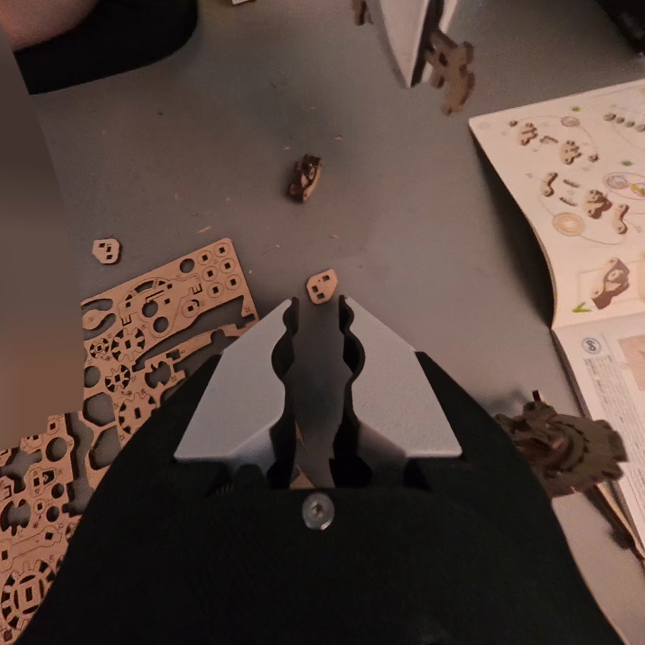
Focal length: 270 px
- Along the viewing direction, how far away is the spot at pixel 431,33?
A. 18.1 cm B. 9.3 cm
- B.
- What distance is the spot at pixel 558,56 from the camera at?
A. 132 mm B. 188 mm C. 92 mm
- B.
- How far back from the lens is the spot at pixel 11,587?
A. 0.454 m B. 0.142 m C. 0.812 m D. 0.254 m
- B.
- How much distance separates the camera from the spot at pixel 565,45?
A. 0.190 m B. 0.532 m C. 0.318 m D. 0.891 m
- A.
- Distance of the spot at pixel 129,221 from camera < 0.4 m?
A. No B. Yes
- B.
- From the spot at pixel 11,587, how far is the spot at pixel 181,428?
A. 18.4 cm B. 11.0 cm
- A.
